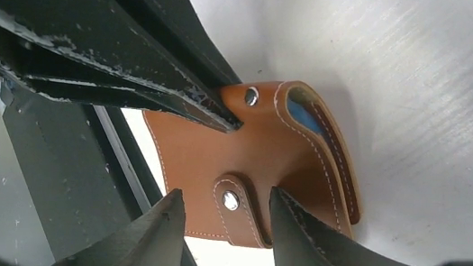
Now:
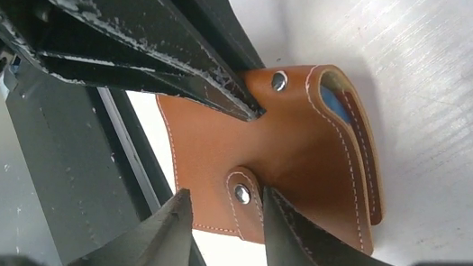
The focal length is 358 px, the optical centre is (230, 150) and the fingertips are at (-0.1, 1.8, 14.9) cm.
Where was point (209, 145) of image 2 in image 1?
[195, 155]
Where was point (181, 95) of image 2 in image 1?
[163, 110]
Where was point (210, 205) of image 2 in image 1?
[199, 211]
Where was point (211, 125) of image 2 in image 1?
[195, 136]
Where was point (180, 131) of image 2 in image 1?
[167, 142]
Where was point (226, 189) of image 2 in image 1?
[213, 197]
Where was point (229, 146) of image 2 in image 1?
[213, 156]
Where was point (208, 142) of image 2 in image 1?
[195, 151]
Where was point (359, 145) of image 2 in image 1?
[331, 152]
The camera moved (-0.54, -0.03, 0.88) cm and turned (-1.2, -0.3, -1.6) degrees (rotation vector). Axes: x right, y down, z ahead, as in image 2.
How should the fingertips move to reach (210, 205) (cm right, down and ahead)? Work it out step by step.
Same point in image 1: (199, 211)
Lens distortion: small, but the shift is too small to rely on once the turn is undone
Depth ~ 16.9 cm
Right of the camera = (x - centre x) * depth / focal length = (210 - 230) * 16.9 / 358 = -0.9 cm
Down from the camera = (y - centre y) * depth / focal length = (205 - 150) * 16.9 / 358 = 2.6 cm
Offset = (right, down, depth) - fingertips = (-0.9, 2.6, 16.9) - (-0.1, 1.8, 14.9) = (-0.8, 0.8, 2.0) cm
Between the fingers? no
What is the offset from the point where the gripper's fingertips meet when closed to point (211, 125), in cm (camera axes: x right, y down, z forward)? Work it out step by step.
Same point in image 1: (195, 136)
Lens distortion: small, but the shift is too small to rely on once the turn is undone
Depth ~ 15.4 cm
Right of the camera = (x - centre x) * depth / focal length = (211 - 230) * 15.4 / 358 = -0.8 cm
Down from the camera = (y - centre y) * depth / focal length = (125 - 150) * 15.4 / 358 = -1.1 cm
Offset = (right, down, depth) - fingertips = (-0.8, -1.1, 15.4) - (-0.1, 1.8, 14.9) = (-0.7, -2.9, 0.5) cm
Between the fingers? no
